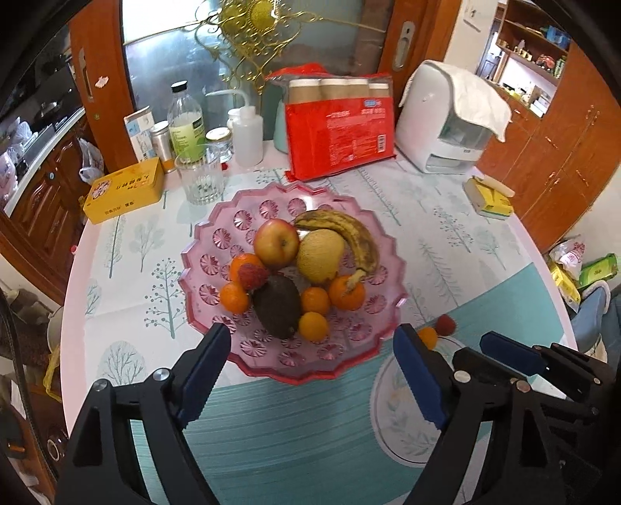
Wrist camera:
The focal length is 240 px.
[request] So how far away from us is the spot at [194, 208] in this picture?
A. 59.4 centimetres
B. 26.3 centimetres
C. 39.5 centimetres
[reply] C. 39.5 centimetres
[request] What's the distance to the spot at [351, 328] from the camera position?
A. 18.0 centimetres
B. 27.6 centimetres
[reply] B. 27.6 centimetres
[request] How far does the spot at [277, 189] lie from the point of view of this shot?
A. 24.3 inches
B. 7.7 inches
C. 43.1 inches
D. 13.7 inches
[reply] D. 13.7 inches
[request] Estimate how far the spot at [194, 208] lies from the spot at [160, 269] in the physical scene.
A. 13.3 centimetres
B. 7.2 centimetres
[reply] A. 13.3 centimetres
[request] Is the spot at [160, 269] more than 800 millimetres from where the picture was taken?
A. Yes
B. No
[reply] B. No
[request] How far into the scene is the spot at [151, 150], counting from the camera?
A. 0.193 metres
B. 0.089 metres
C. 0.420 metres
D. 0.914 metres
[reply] C. 0.420 metres
